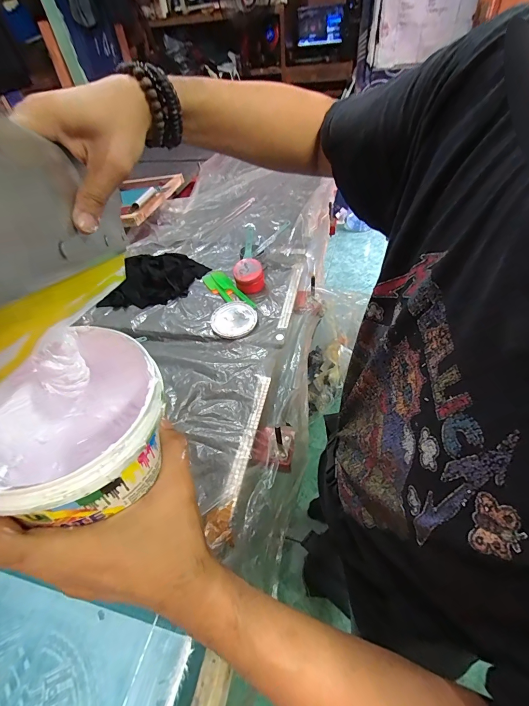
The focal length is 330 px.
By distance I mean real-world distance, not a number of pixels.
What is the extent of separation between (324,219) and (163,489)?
4.010 ft

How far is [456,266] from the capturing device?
21.3 centimetres

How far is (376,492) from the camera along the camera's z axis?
0.910 ft

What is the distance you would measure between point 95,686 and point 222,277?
971 millimetres

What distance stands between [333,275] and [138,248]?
1719 millimetres

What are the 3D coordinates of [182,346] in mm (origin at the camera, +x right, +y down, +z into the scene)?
(-228, -19, 912)

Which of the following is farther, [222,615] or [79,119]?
[79,119]

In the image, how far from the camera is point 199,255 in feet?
4.026

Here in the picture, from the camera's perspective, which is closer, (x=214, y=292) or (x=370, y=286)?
(x=214, y=292)

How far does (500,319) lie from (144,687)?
0.565 m

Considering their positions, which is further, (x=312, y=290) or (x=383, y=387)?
(x=312, y=290)

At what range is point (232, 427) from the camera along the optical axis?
701 millimetres

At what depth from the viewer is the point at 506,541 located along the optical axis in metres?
0.161

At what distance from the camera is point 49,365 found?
238 mm

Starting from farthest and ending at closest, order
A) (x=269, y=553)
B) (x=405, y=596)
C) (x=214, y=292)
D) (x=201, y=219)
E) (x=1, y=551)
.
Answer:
(x=201, y=219) → (x=214, y=292) → (x=269, y=553) → (x=405, y=596) → (x=1, y=551)

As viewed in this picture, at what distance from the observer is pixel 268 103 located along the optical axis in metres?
0.364

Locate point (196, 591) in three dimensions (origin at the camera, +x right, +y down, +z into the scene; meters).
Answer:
(-0.046, 0.162, 0.225)

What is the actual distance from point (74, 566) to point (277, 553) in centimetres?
51.3

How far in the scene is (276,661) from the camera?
215 mm

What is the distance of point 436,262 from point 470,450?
0.420 feet

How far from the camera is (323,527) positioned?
4.375ft

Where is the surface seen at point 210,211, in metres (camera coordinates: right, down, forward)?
(-0.251, -0.653, 1.507)

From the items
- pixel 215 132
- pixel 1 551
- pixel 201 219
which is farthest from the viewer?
pixel 201 219
